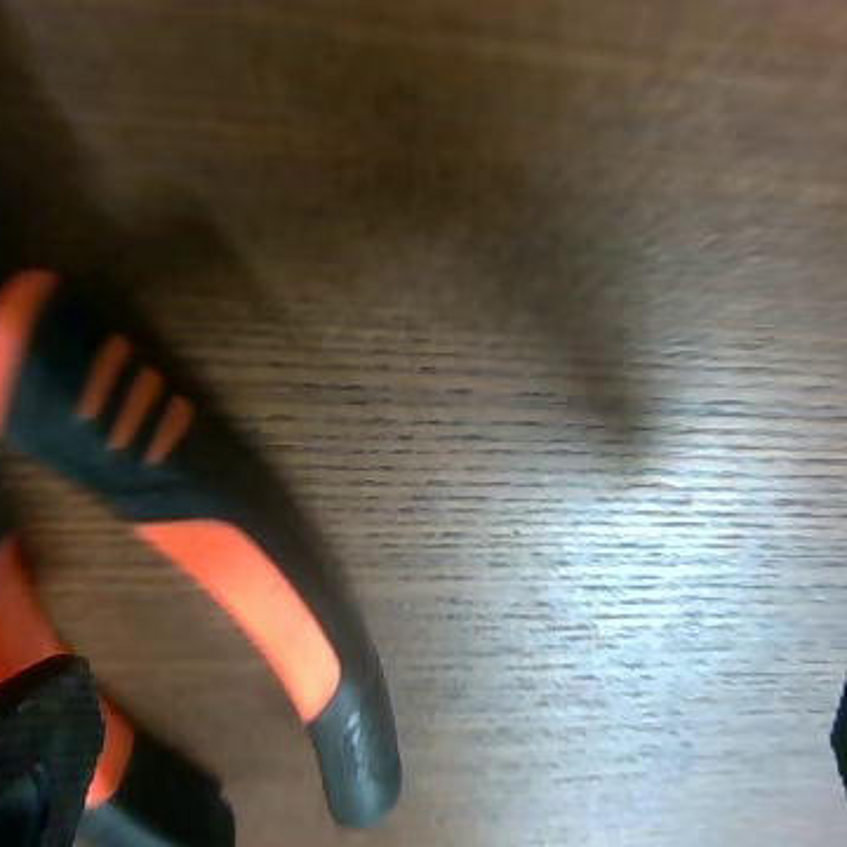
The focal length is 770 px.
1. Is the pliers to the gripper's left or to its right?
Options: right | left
left
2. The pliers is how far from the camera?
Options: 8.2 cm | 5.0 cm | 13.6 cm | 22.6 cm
8.2 cm
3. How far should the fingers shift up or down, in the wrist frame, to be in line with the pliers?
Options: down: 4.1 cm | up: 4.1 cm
up: 4.1 cm
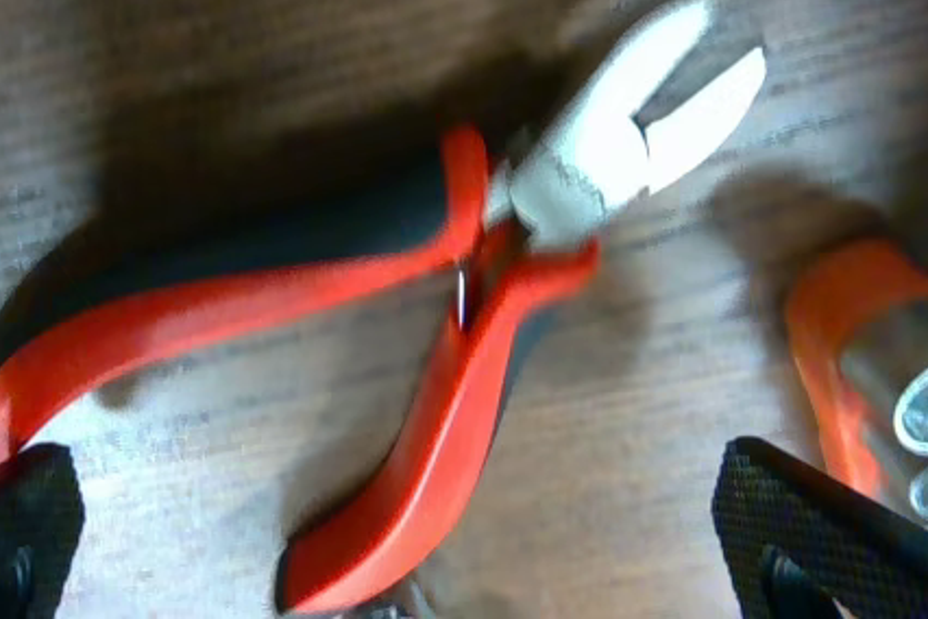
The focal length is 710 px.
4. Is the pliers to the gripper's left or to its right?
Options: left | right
right
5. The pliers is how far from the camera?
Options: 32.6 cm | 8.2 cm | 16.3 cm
8.2 cm
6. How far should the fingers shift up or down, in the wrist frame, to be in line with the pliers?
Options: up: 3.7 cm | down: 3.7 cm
up: 3.7 cm
